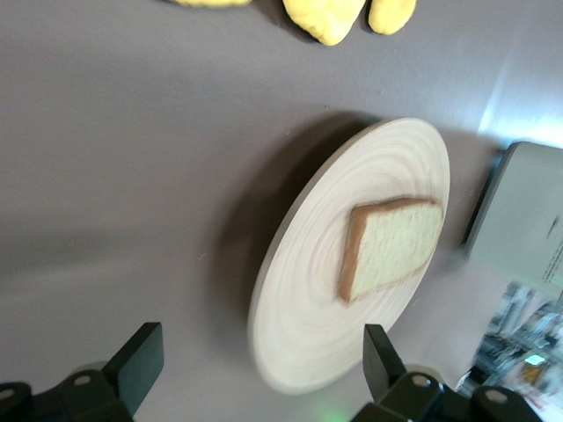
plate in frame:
1
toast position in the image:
column 391, row 247
